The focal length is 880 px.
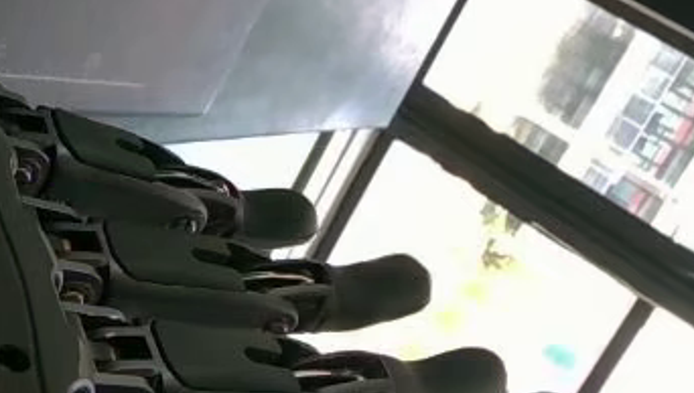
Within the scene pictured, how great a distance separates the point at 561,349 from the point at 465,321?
32.4 centimetres

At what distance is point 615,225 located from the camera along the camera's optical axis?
107.09 inches

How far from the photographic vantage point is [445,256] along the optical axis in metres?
2.964

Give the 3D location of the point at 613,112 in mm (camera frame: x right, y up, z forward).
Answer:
(845, 267, 2711)

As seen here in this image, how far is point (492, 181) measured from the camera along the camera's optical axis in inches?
112.42

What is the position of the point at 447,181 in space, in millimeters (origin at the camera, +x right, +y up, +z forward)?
(341, 56, 2944)

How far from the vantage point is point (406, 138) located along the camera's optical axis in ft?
9.726

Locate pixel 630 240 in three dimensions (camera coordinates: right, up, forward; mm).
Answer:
(882, -133, 2703)

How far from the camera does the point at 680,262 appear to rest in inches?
104.30

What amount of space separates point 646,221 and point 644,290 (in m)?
0.210

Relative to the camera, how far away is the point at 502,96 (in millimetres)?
2842

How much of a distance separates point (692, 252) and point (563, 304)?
1.435ft

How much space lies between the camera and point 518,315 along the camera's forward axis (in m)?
2.877

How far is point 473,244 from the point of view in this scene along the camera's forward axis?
2924 mm

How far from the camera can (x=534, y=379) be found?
286.0 cm
